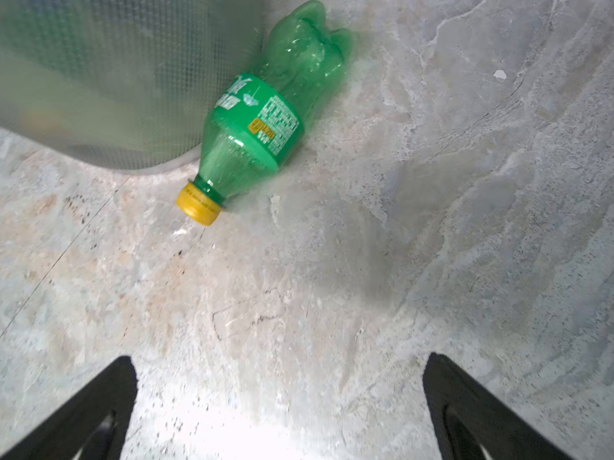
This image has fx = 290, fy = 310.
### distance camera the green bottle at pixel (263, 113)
approx. 182 mm

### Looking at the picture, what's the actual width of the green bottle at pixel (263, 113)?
approx. 57 mm

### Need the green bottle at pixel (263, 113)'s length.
approx. 159 mm

